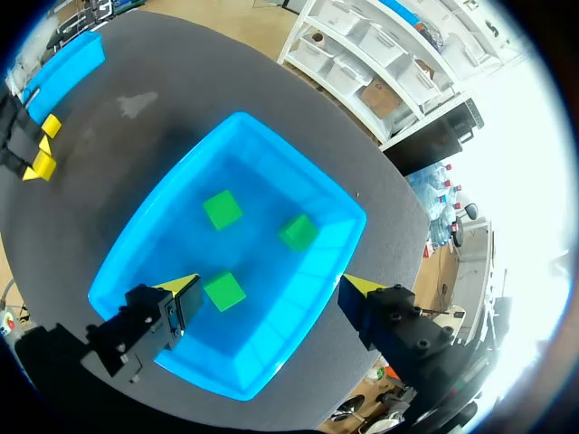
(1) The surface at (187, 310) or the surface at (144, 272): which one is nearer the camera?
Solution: surface at (187, 310)
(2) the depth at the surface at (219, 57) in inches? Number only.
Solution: 10
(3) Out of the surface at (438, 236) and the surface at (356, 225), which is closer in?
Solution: surface at (356, 225)
